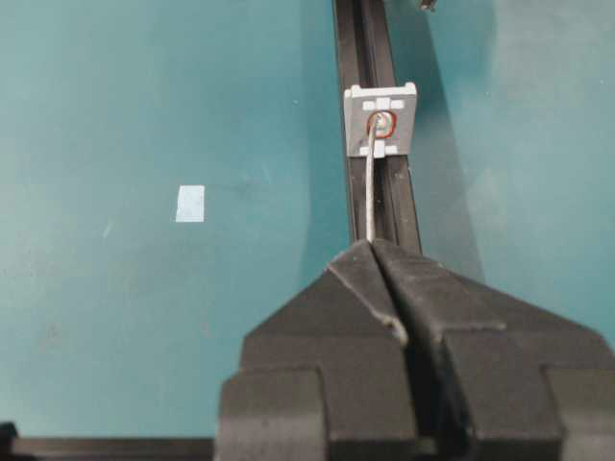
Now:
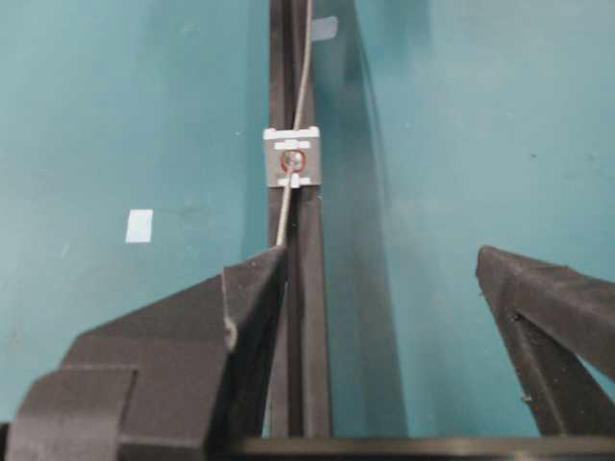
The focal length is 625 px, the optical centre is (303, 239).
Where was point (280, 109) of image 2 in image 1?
[353, 69]
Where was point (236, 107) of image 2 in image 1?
[292, 71]
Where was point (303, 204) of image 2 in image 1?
[389, 177]
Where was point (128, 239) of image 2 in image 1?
[179, 219]
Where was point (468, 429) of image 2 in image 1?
hidden
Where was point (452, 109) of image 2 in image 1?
[537, 72]
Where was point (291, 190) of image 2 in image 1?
[374, 161]
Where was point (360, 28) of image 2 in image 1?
out of view
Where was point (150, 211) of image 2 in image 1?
[202, 187]
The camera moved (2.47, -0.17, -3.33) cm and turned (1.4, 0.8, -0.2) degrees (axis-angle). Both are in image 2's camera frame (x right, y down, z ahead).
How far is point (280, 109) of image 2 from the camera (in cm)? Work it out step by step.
In image 1: (353, 69)
Lens distortion: small
Corrected for the turn = (353, 69) rotated by (-1.4, -0.8, 0.2) degrees = (345, 86)
Disparity in x = 345 - 280 = 65 px
Pixels from centre = 345 - 303 = 42 px
Depth = (focal length * move right - pixels from centre * move ahead) / disparity = (625 * 2.47 - 42 * (-3.33)) / 65 = (1543.75 - (-139.86)) / 65 = 1683.61 / 65 = 25.9 cm
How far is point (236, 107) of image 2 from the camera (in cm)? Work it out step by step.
In image 1: (292, 71)
Lens distortion: small
Corrected for the turn = (292, 71) rotated by (-1.4, -0.8, 0.2) degrees = (284, 87)
Disparity in x = 284 - 236 = 48 px
Pixels from centre = 284 - 303 = -19 px
Depth = (focal length * move right - pixels from centre * move ahead) / disparity = (625 * 2.47 - (-19) * (-3.33)) / 48 = (1543.75 - 63.27) / 48 = 1480.48 / 48 = 30.8 cm
